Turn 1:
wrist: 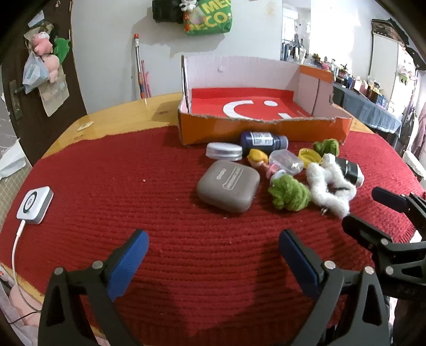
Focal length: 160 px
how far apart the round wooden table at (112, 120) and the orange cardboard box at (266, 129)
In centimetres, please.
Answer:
about 35.6 centimetres
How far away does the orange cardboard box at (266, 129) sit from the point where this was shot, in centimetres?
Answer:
about 17.8 centimetres
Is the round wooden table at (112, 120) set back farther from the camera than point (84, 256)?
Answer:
yes
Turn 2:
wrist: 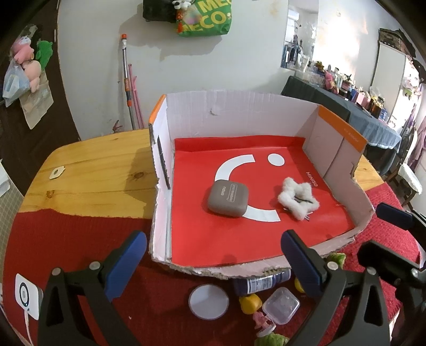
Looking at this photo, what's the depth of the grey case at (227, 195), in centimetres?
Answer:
about 19.7 centimetres
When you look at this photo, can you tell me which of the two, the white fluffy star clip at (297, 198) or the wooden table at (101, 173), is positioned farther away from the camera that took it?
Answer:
the wooden table
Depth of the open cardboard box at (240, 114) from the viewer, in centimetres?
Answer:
about 25.1 centimetres
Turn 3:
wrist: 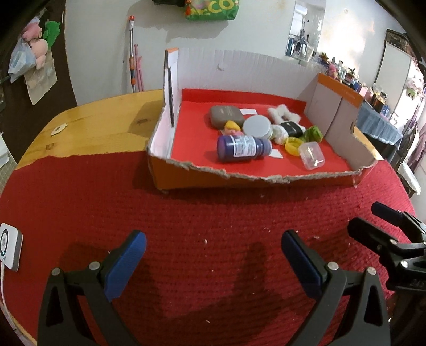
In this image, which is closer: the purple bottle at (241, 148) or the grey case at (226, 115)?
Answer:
the purple bottle
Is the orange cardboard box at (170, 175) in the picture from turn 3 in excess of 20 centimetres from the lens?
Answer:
no
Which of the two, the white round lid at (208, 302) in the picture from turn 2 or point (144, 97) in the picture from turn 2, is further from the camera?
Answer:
point (144, 97) in the picture from turn 2
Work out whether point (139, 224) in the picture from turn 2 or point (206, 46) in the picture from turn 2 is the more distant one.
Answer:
point (206, 46) in the picture from turn 2
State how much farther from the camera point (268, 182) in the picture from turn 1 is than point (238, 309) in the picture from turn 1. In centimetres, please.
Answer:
about 7.6 centimetres
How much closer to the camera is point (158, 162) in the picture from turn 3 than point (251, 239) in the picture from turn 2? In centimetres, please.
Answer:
6.2 centimetres
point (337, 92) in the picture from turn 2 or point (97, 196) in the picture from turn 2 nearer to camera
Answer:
point (97, 196) in the picture from turn 2
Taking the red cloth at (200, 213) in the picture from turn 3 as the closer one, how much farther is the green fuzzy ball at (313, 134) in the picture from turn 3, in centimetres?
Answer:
about 5.2 centimetres
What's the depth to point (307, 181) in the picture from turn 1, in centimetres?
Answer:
about 15.1 centimetres
